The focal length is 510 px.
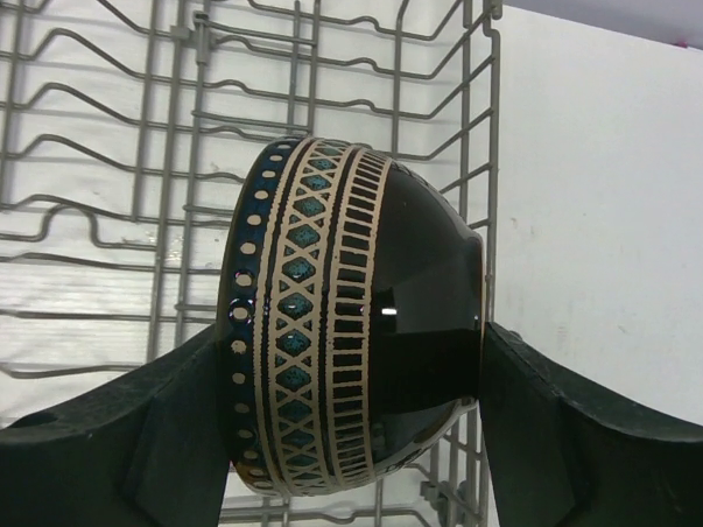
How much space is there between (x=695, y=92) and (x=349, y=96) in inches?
11.98

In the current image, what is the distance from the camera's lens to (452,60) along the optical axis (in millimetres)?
358

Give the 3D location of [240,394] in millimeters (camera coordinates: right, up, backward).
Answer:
(-24, -29, -112)

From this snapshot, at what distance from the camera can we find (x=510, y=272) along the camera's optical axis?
35.9 cm

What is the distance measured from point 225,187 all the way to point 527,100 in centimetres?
23.1

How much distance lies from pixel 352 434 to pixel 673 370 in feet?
1.215

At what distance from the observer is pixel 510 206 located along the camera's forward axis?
0.364 meters

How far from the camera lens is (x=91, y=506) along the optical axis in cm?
6.3

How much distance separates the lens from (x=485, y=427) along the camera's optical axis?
12.6cm

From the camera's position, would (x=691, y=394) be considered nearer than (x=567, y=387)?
No

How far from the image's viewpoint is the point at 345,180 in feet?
0.402

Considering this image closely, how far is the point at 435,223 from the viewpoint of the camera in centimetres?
12.7

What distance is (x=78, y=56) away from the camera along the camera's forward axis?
301mm

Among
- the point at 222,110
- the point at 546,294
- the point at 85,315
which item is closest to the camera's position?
the point at 85,315

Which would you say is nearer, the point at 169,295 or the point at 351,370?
the point at 351,370

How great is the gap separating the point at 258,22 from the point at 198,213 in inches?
5.16

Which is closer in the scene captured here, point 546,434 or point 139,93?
point 546,434

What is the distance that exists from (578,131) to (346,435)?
35.0cm

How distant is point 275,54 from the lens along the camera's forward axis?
0.327m

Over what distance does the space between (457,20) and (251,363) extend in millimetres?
337

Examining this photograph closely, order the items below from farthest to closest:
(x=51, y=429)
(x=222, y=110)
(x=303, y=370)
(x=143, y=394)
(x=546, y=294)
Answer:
(x=546, y=294) → (x=222, y=110) → (x=303, y=370) → (x=143, y=394) → (x=51, y=429)

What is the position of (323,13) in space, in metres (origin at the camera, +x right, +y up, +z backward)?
(-0.019, 0.168, -0.339)

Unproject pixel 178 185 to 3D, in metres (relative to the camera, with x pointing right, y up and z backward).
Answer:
(-0.104, 0.047, -0.308)
